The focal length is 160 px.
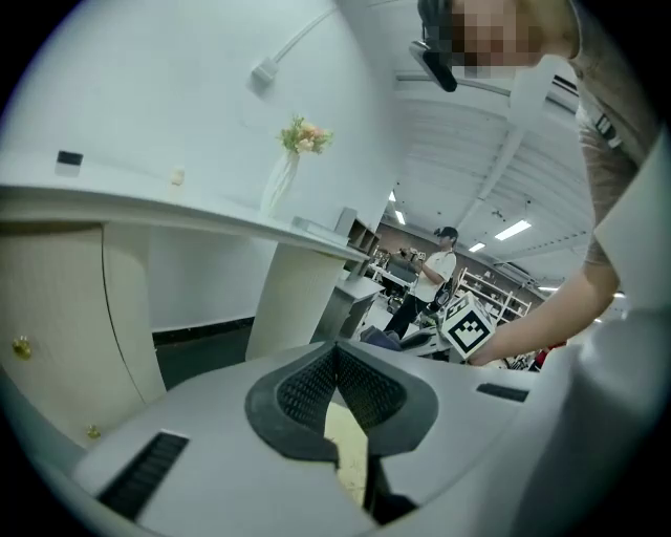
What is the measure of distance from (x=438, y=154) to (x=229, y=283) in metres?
3.050

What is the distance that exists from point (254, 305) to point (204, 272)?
0.414 m

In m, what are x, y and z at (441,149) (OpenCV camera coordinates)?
(1.570, -1.726, 1.749)

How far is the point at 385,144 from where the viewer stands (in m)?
1.326

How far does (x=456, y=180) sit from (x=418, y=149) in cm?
94.2

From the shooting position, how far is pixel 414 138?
1.830 m

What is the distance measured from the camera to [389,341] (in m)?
0.312

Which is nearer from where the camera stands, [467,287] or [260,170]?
[260,170]

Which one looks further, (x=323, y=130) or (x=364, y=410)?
(x=323, y=130)

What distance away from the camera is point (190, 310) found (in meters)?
0.597

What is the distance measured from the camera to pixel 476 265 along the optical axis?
454.4 cm

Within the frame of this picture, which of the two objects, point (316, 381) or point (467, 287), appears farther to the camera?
point (467, 287)

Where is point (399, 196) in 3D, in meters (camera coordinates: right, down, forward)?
(1.864, -2.012, 4.153)

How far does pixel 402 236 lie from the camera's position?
5117 mm

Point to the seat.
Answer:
(348,452)

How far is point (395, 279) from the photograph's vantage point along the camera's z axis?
3.763m

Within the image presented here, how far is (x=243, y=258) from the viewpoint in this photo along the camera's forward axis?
2.473ft

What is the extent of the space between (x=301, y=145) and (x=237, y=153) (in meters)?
0.348
